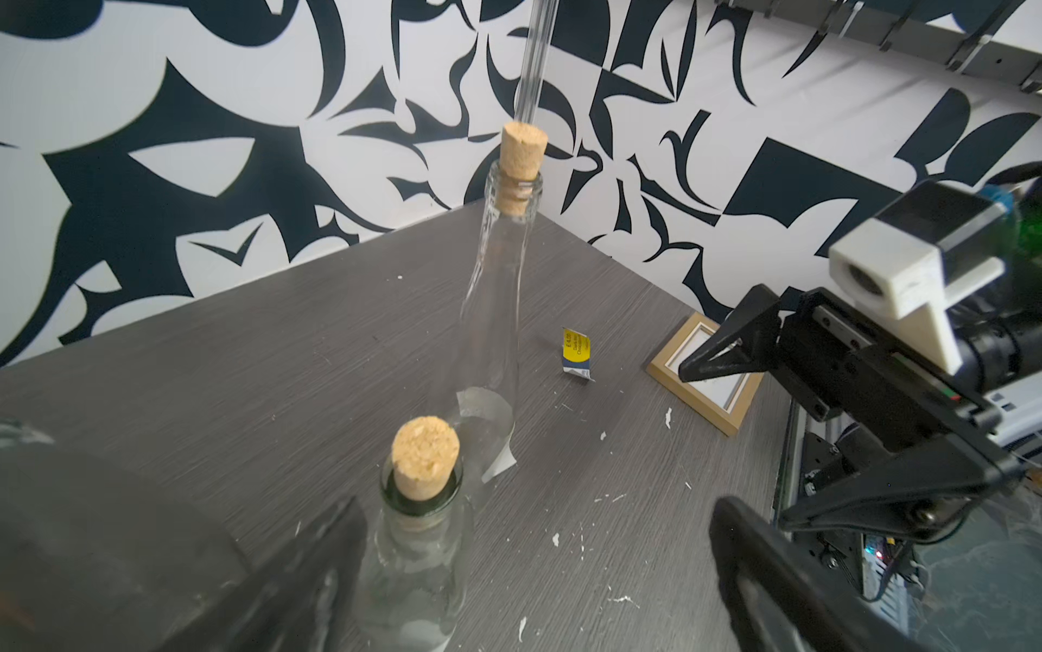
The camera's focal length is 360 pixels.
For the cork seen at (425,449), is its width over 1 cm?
Yes
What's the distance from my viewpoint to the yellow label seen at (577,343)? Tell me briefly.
Approximately 55.0 cm.
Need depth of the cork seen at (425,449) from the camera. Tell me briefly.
That's 12.2 cm.
